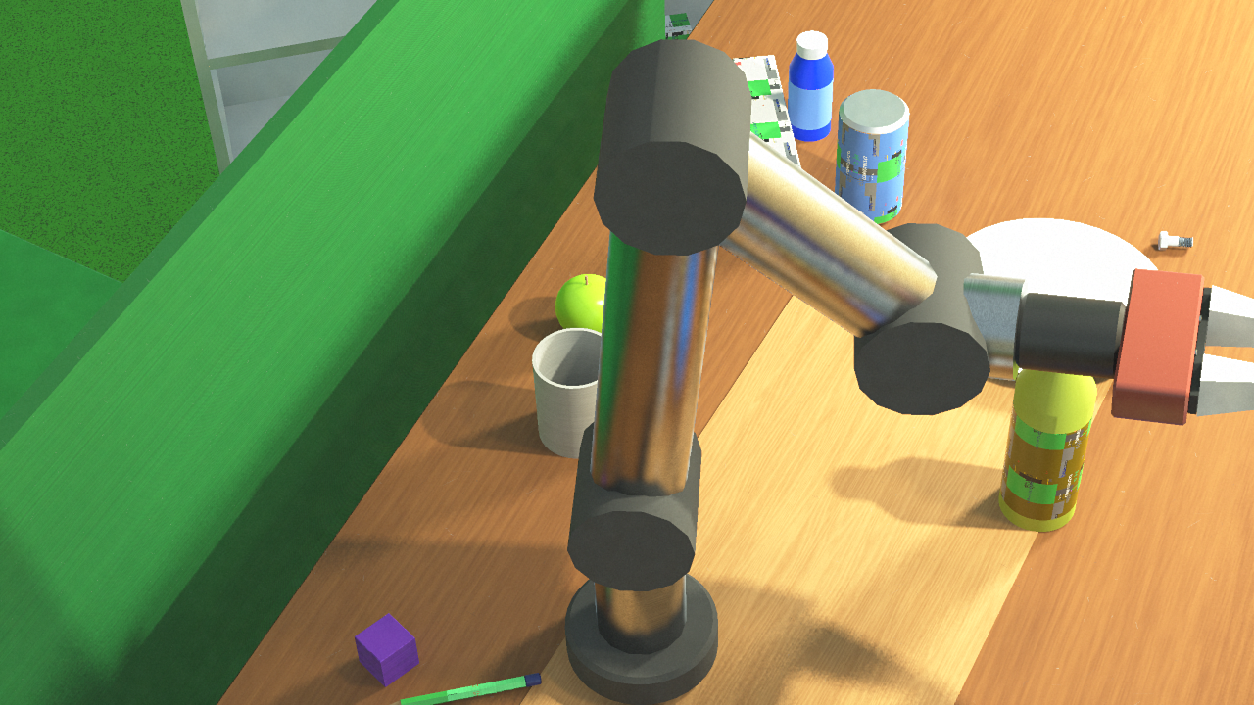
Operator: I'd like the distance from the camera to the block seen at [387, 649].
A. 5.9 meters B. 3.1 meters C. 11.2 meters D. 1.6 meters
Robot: D. 1.6 meters
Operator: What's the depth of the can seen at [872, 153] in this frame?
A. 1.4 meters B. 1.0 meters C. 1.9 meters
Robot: C. 1.9 meters
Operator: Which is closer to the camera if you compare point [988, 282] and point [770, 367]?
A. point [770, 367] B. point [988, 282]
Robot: B. point [988, 282]
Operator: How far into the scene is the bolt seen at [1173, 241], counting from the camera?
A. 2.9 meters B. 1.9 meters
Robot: B. 1.9 meters
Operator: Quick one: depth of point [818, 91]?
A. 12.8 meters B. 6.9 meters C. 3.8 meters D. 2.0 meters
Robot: D. 2.0 meters
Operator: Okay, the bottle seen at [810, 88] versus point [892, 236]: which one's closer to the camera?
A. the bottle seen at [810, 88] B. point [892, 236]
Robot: B. point [892, 236]
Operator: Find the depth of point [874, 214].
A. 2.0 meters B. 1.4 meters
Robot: A. 2.0 meters
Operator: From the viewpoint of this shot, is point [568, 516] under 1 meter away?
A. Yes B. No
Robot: B. No
